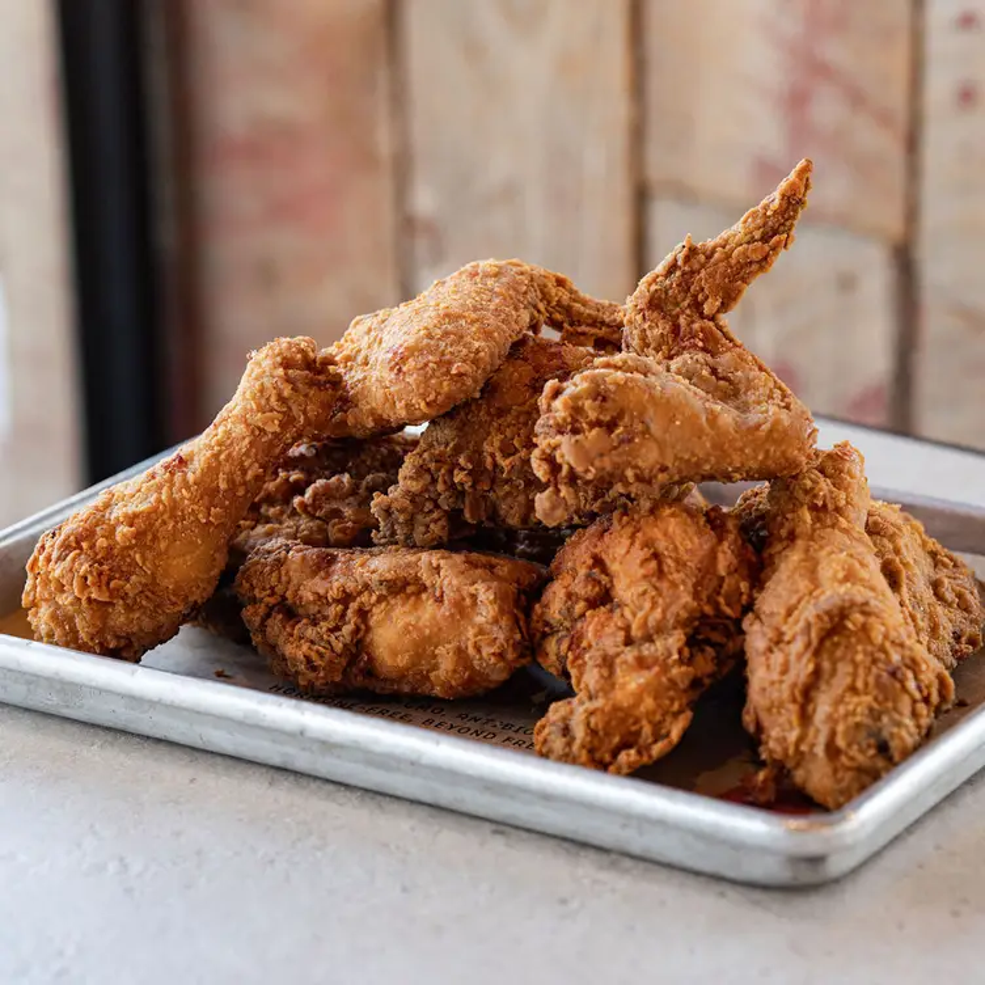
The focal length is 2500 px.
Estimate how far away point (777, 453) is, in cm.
81.3
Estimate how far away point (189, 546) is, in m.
0.871
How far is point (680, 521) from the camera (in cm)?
81.4
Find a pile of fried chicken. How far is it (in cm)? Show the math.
Position in the image: (535, 495)
Endpoints: (56, 528), (967, 567)
Apparent size = √((967 - 56)² + (567 - 528)²) = 912 px
True size ≈ 31.0 cm
Distance from the camera = focal length × true size / apparent size = 2500 × 31.0 / 912 = 85.0 cm
